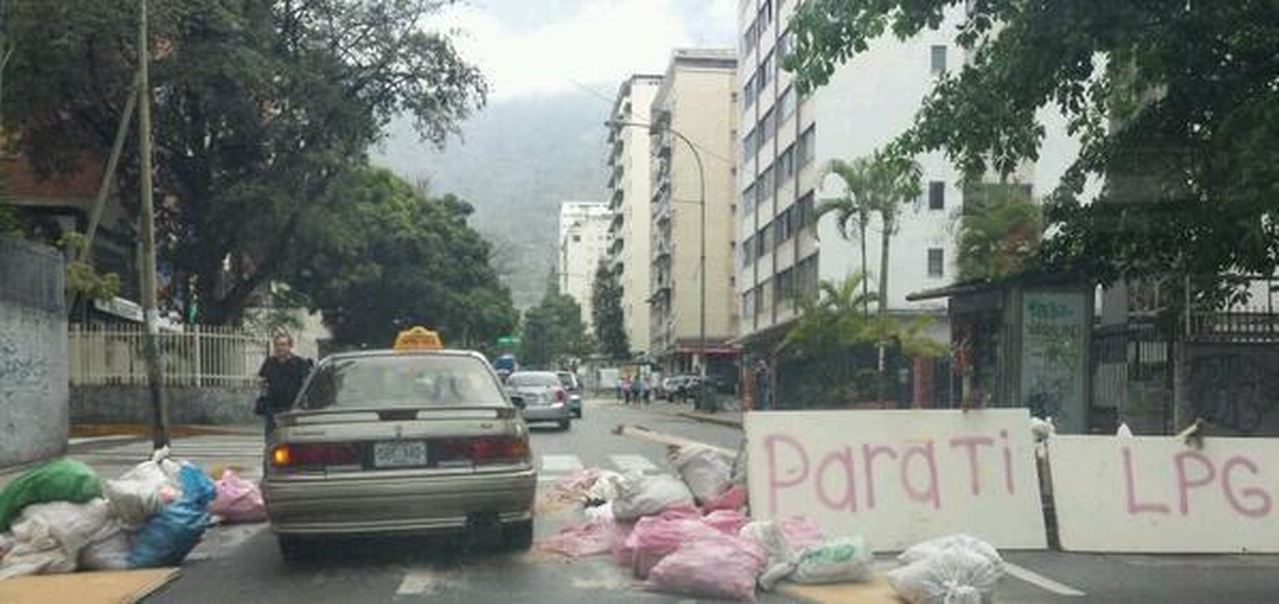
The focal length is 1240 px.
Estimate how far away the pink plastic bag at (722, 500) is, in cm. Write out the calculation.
Opposite edges: (702, 505), (745, 503)
Real span: about 33.4 cm
Span in the image = sqrt((745 - 702)^2 + (505 - 503)^2) = 43 px
Distance from the camera = focal length * real span / span in the image = 1240 * 33.4 / 43 = 963.2 cm
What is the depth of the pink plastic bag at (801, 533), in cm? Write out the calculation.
Opposite edges: (785, 544), (822, 531)
Real span: about 27.0 cm
Span in the image = sqrt((822 - 785)^2 + (544 - 531)^2) = 39 px
Distance from the camera = focal length * real span / span in the image = 1240 * 27.0 / 39 = 858.5 cm
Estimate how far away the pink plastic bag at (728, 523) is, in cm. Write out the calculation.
Opposite edges: (701, 517), (745, 524)
Real span: about 30.8 cm
Span in the image = sqrt((745 - 701)^2 + (524 - 517)^2) = 45 px
Distance from the camera = focal length * real span / span in the image = 1240 * 30.8 / 45 = 848.7 cm
